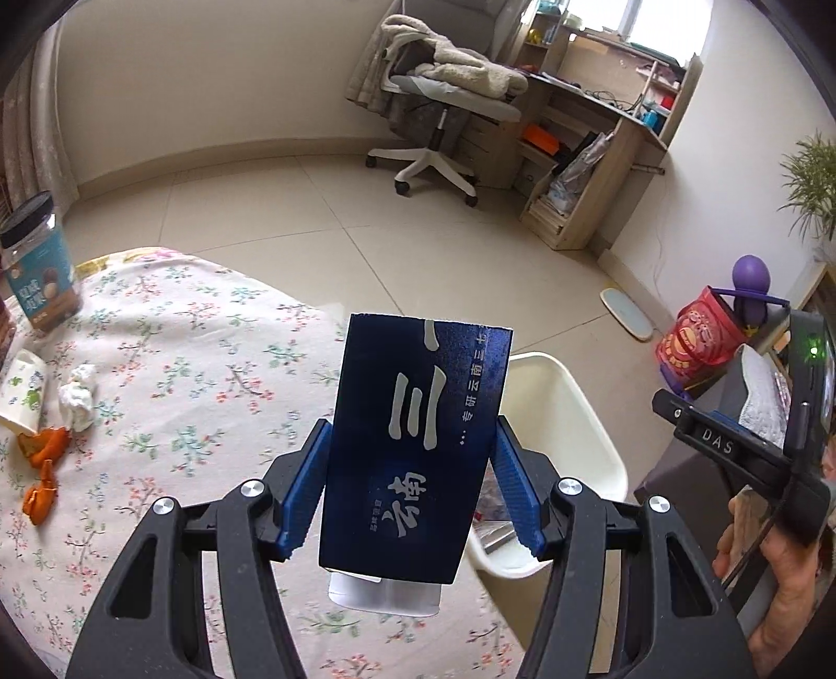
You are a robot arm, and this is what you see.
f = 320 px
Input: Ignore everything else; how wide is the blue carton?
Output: 5.6 centimeters
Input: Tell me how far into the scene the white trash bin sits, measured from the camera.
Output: 41.3 centimeters
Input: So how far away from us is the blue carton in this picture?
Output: 11.0 centimeters
